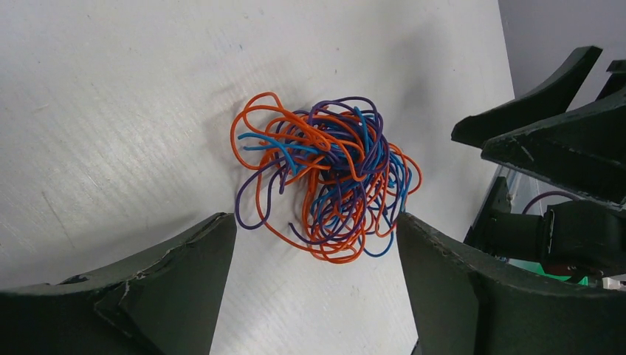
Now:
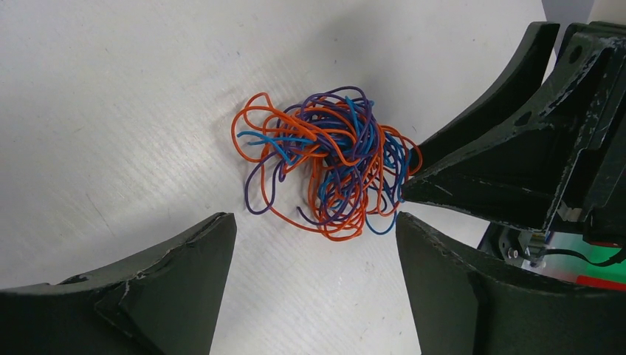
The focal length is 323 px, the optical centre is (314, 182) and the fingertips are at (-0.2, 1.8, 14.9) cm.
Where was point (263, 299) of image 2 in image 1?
[246, 328]
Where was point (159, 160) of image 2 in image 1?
[140, 157]
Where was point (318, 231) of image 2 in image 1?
[310, 250]
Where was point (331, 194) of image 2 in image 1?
[326, 211]
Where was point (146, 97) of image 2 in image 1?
[132, 80]
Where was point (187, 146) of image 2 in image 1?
[175, 143]
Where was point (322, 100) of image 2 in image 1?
[325, 110]
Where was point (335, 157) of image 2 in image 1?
[339, 170]
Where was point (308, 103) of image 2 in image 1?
[313, 110]
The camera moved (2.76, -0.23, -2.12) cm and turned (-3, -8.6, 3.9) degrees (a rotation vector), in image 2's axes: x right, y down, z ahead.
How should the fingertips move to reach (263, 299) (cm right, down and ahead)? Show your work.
In image 1: (246, 328)
Lens distortion: small
Without the rotation = (246, 328) rotated by (3, 8.6, -3.9) degrees = (305, 308)
Shift in x = 305 - 263 = 42 px
Pixels from centre = 305 - 314 = -9 px
Depth = (focal length · move right - pixels from centre · move ahead) / shift = (323 · 2.76 - (-9) · (-2.12)) / 42 = (891.48 - 19.08) / 42 = 872.4 / 42 = 20.8 cm
Right of the camera = (x - centre x) · depth / focal length = (263 - 314) · 20.8 / 323 = -3.3 cm
Down from the camera = (y - centre y) · depth / focal length = (299 - 182) · 20.8 / 323 = 7.5 cm
Offset = (right, down, depth) - fingertips = (-3.3, 7.5, 20.8) - (-0.2, 1.8, 14.9) = (-3.1, 5.7, 5.9) cm
Would the fingertips close on that exact spot? no
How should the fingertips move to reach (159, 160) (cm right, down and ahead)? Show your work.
In image 1: (140, 157)
Lens distortion: small
Without the rotation = (140, 157) rotated by (3, 8.6, -3.9) degrees = (196, 152)
Shift in x = 196 - 159 = 37 px
Pixels from centre = 196 - 314 = -118 px
Depth = (focal length · move right - pixels from centre · move ahead) / shift = (323 · 2.76 - (-118) · (-2.12)) / 37 = (891.48 - 250.16) / 37 = 641.32 / 37 = 17.3 cm
Right of the camera = (x - centre x) · depth / focal length = (159 - 314) · 17.3 / 323 = -8.3 cm
Down from the camera = (y - centre y) · depth / focal length = (160 - 182) · 17.3 / 323 = -1.2 cm
Offset = (right, down, depth) - fingertips = (-8.3, -1.2, 17.3) - (-0.2, 1.8, 14.9) = (-8.1, -3.0, 2.4) cm
Would the fingertips close on that exact spot? no
